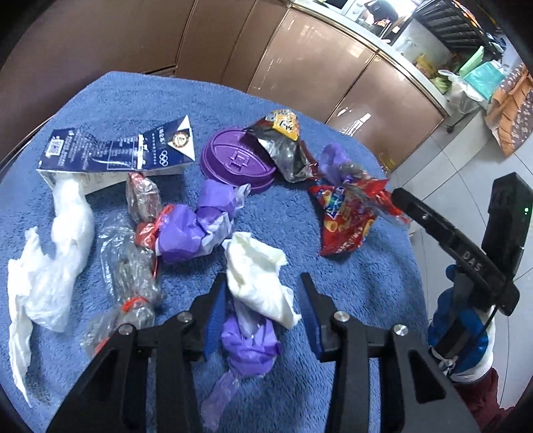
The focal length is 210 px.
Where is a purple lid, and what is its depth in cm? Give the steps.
Location: (234, 158)
Opposite edges: (204, 147), (275, 171)
Apparent size = √((275 - 204)² + (171 - 147)²) = 75 px
Physical size ≈ 7.3 cm
Distance = focal length · physical size / apparent size = 210 · 7.3 / 75 = 20.4 cm
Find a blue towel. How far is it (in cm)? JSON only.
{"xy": [374, 283], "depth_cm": 20.2}
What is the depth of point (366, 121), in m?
0.822
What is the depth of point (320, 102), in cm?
85.1
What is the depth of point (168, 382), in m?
0.043
